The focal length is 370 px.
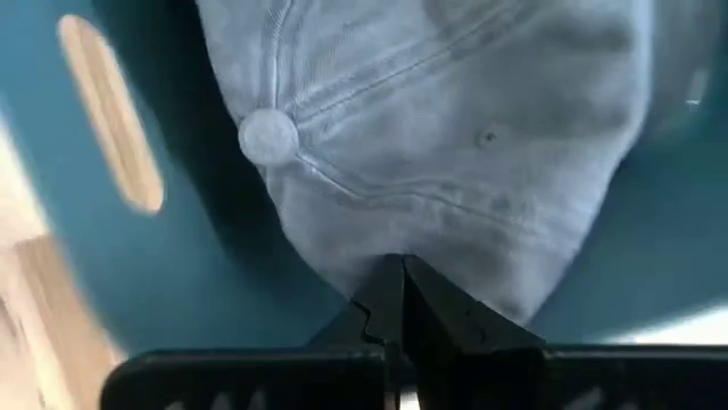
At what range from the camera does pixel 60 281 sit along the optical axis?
213 mm

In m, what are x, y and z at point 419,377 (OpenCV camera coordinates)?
(0.011, 0.039, 0.083)

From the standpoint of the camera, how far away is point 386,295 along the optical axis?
7.7 cm

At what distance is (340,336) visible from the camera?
0.199 ft

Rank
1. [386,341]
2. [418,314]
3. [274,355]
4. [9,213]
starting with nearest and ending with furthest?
[274,355]
[386,341]
[418,314]
[9,213]

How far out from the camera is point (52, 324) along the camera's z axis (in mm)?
216

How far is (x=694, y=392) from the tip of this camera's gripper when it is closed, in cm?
7.6

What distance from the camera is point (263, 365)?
3.4cm

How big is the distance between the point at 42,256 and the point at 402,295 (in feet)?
0.78

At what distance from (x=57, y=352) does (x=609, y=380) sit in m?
0.29

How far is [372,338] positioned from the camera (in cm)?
6.0

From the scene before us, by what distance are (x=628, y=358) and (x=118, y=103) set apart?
238mm

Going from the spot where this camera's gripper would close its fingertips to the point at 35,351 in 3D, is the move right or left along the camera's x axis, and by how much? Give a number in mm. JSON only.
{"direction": "left", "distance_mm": 211}

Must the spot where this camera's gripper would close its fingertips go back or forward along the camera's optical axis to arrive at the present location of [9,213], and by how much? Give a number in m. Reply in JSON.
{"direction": "forward", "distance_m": 0.098}

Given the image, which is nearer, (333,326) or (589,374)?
(589,374)

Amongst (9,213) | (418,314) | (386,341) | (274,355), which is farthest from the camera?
(9,213)

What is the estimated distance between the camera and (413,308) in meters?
0.09

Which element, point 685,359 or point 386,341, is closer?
point 685,359

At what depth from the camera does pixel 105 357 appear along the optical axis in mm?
219

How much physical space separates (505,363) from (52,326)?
273mm

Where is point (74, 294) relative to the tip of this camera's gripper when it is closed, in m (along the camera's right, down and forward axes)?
(-0.184, 0.033, 0.105)

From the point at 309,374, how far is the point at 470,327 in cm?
3.7

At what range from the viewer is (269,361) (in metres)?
0.03

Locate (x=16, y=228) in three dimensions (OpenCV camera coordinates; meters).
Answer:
(-0.202, 0.012, 0.209)

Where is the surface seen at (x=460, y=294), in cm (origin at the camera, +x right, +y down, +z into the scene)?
(1.9, 1.9, 7.8)

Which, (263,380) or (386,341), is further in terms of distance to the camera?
(386,341)
